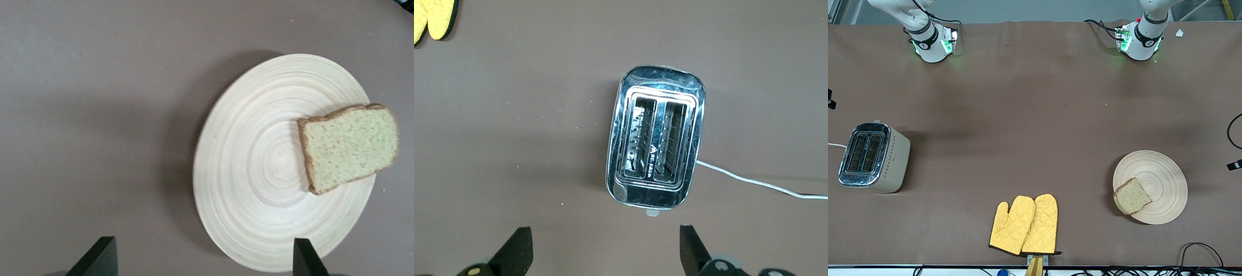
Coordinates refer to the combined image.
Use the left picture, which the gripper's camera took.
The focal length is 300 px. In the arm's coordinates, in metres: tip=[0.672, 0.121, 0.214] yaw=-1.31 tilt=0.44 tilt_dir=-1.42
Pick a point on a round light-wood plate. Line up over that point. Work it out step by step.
Round light-wood plate: pixel (256, 178)
Going straight down, the gripper lands at: (139, 173)
Error right in the image ≈ 0.158 m
Error up in the image ≈ -0.025 m
Image right, in the arm's axes = (cos(yaw), sin(yaw)) = (cos(-1.31), sin(-1.31)) = (0.258, -0.966)
Image up, in the arm's axes = (-sin(yaw), cos(yaw)) = (0.966, 0.258)
Move = error right × image right + error up × image up = 0.158 × (0.258, -0.966) + (-0.025) × (0.966, 0.258) = (0.017, -0.159) m
Goal = tip + move = (0.672, 0.121) + (0.017, -0.159) = (0.689, -0.038) m
Length of the move = √(0.017² + (-0.159)²) = 0.160 m
Lined up before the move (within 0.02 m)? 0.160 ≥ 0.02, so no
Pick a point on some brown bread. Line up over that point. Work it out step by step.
Brown bread: pixel (348, 148)
Going straight down, the gripper lands at: (139, 173)
Error right in the image ≈ 0.294 m
Error up in the image ≈ 0.013 m
Image right, in the arm's axes = (cos(yaw), sin(yaw)) = (cos(-1.31), sin(-1.31)) = (0.258, -0.966)
Image up, in the arm's axes = (-sin(yaw), cos(yaw)) = (0.966, 0.258)
Move = error right × image right + error up × image up = 0.294 × (0.258, -0.966) + 0.013 × (0.966, 0.258) = (0.088, -0.281) m
Goal = tip + move = (0.672, 0.121) + (0.088, -0.281) = (0.760, -0.160) m
Length of the move = √(0.088² + (-0.281)²) = 0.294 m
Lined up before the move (within 0.02 m)? 0.294 ≥ 0.02, so no
